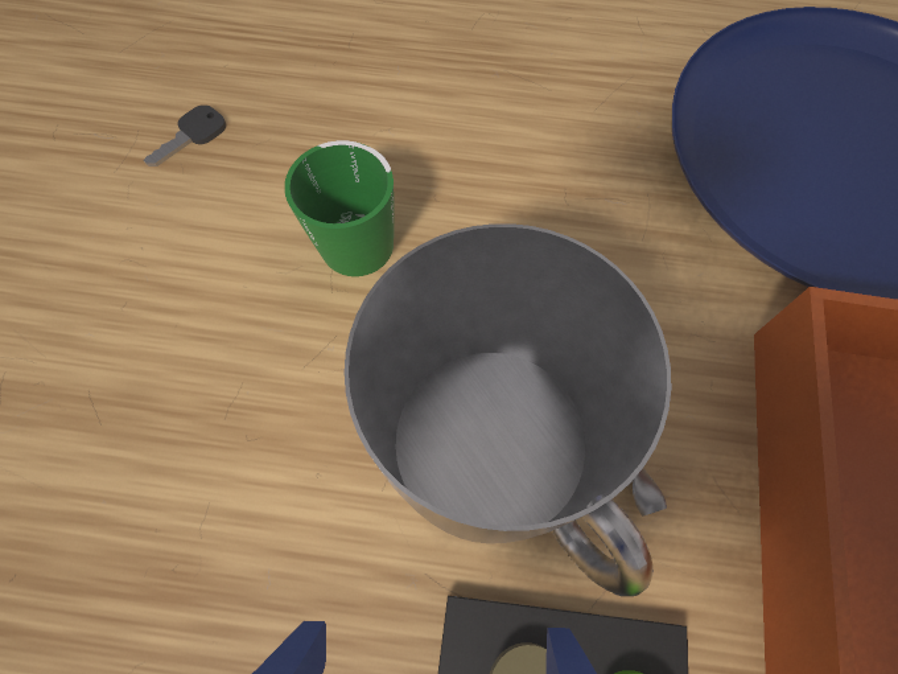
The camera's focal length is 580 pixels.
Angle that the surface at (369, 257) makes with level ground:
84 deg
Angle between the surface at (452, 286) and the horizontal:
89 deg
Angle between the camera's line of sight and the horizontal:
66 deg
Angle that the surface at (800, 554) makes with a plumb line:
0 deg
